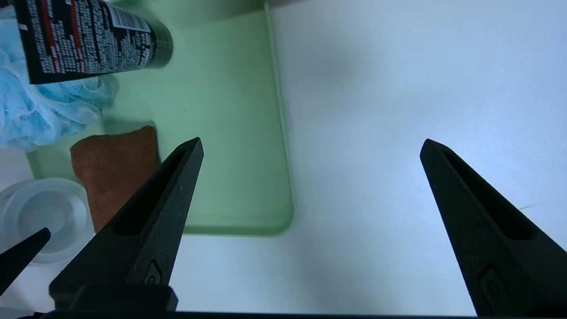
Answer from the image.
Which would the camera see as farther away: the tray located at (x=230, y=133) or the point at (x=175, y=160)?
the tray located at (x=230, y=133)
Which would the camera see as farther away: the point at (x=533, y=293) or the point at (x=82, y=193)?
the point at (x=82, y=193)
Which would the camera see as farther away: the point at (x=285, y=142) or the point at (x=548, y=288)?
the point at (x=285, y=142)
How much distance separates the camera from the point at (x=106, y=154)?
about 29.7 cm
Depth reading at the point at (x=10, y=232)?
about 31.7 cm
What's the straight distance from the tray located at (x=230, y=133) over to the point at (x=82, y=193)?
about 24.2 cm
